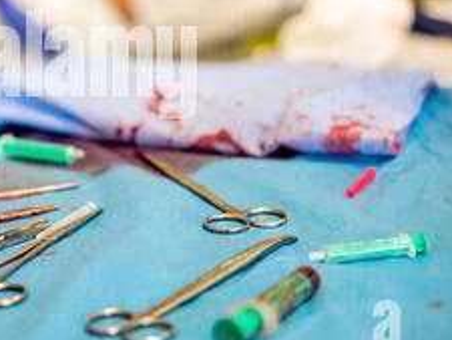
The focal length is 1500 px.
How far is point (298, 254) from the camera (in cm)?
100.9
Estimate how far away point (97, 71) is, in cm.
128.7
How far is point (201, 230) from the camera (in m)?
1.047
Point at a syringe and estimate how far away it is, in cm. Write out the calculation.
Pixel: (372, 250)
Edges: (308, 256), (426, 242)
Size in pixels = √((426 − 308)² + (256 − 242)²) = 119 px
Actual size ≈ 8.0 cm
Distance from the camera = focal length × actual size ÷ size in pixels = 1500 × 8.0 ÷ 119 = 100.8 cm
